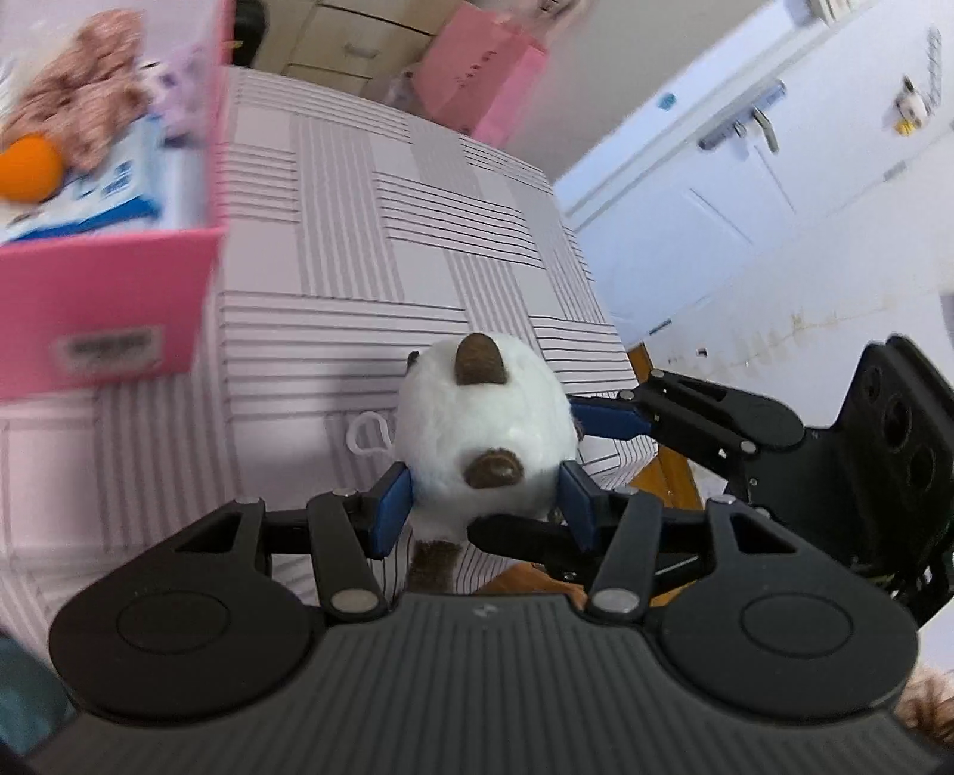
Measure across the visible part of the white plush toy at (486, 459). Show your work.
Actual span ≈ 6.2 cm
Edge pixels: (408, 468), (578, 449)
Apparent span = √((578 − 408)² + (468 − 449)²) = 171 px
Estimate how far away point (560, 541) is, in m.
0.13
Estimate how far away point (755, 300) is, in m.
1.35
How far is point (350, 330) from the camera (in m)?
0.27
